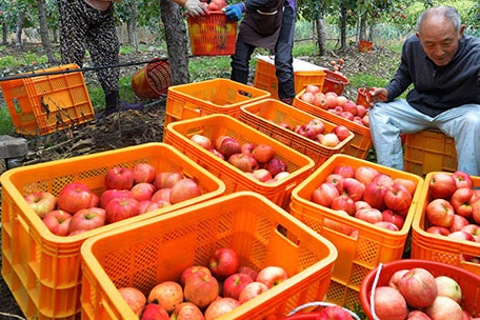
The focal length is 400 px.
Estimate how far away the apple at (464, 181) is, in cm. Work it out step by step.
Endpoints: (453, 173), (472, 188)
Actual size ≈ 16.5 cm
Size in pixels = √((472 - 453)² + (188 - 173)²) = 24 px
Distance = focal length × actual size / size in pixels = 400 × 16.5 / 24 = 275.0 cm
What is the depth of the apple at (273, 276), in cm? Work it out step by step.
Endpoints: (257, 281), (283, 268)
Actual size ≈ 13.6 cm
Size in pixels = √((283 - 257)² + (281 - 268)²) = 29 px
Distance = focal length × actual size / size in pixels = 400 × 13.6 / 29 = 187.6 cm
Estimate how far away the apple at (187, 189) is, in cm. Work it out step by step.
Endpoints: (169, 197), (199, 187)
Actual size ≈ 17.7 cm
Size in pixels = √((199 - 169)² + (197 - 187)²) = 32 px
Distance = focal length × actual size / size in pixels = 400 × 17.7 / 32 = 221.2 cm
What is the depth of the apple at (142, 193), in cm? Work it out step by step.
Endpoints: (130, 190), (155, 190)
Actual size ≈ 14.8 cm
Size in pixels = 155 - 130 = 25 px
Distance = focal length × actual size / size in pixels = 400 × 14.8 / 25 = 236.8 cm
